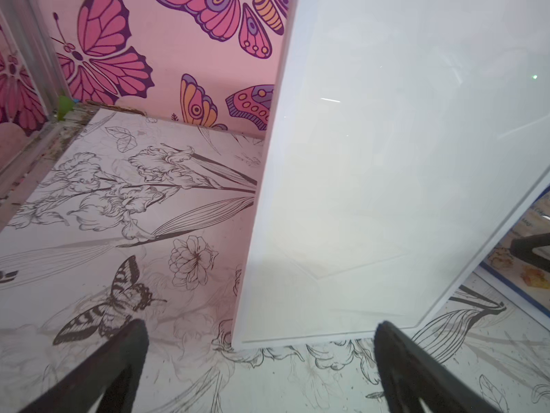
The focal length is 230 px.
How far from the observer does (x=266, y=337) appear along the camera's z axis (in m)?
0.230

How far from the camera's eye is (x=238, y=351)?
0.752 ft

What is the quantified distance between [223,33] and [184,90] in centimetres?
11.6

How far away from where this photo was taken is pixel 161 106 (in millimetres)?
431

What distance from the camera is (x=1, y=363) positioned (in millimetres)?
176

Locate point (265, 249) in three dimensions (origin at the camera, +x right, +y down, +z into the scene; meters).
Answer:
(-0.007, 0.028, 0.164)

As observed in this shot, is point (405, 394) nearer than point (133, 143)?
Yes

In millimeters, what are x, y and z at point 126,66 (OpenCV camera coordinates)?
(-256, -225, 381)

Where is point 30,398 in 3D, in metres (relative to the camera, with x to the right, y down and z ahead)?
(-0.189, 0.139, 0.170)

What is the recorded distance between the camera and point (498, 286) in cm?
37.6

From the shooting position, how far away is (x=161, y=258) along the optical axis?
26.2cm

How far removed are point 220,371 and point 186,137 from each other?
1.098 ft

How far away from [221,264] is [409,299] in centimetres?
21.0

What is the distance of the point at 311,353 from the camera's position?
0.808 ft

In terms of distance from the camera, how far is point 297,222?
159 mm

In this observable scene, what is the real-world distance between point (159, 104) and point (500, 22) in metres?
0.461

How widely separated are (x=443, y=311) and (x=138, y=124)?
53.5 centimetres

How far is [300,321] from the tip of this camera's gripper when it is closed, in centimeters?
14.8

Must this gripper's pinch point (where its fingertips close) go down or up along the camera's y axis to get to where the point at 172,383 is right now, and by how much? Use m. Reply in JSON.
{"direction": "down", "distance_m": 0.096}

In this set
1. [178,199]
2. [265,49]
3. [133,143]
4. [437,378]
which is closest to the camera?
[437,378]

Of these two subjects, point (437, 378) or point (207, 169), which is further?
point (207, 169)

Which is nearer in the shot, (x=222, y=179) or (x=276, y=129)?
(x=276, y=129)

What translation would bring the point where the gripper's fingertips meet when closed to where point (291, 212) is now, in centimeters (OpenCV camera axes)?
(1.6, -4.5, 5.7)

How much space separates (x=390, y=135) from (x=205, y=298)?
22.4 cm

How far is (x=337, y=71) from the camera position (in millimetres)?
115

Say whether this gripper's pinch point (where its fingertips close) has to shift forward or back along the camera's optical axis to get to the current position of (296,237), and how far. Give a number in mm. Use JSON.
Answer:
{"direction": "forward", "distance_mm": 71}

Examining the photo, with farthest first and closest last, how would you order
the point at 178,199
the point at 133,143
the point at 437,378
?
the point at 133,143, the point at 178,199, the point at 437,378
